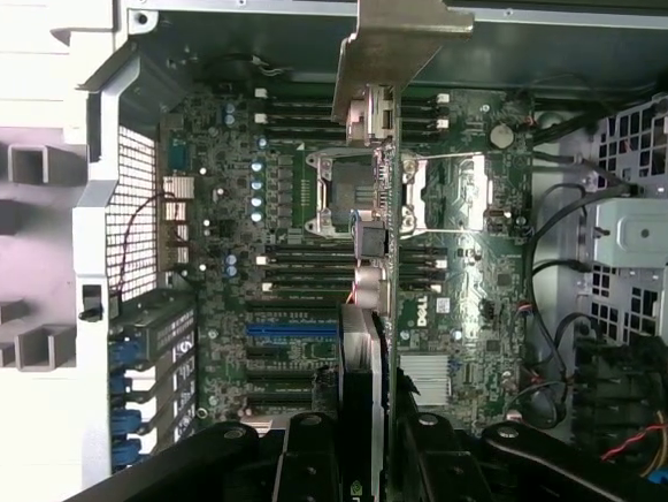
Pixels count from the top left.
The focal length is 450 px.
<question>Tell me the distance between the camera and the point at (x=503, y=58).
a) 0.08 m b) 0.59 m c) 0.16 m d) 0.30 m</question>
<answer>d)</answer>
<question>How far back from the lens is the motherboard near (x=481, y=279)?
a) 0.24 m b) 0.39 m</question>
<answer>b)</answer>
<question>For this image, determine the depth of the silver heatsink near (x=425, y=375).
a) 0.78 m b) 0.39 m</question>
<answer>b)</answer>
<question>What distance is there between the silver heatsink near (x=425, y=375) and the motherboard near (x=481, y=279)?
a) 0.16 m b) 0.06 m c) 0.10 m</question>
<answer>c)</answer>
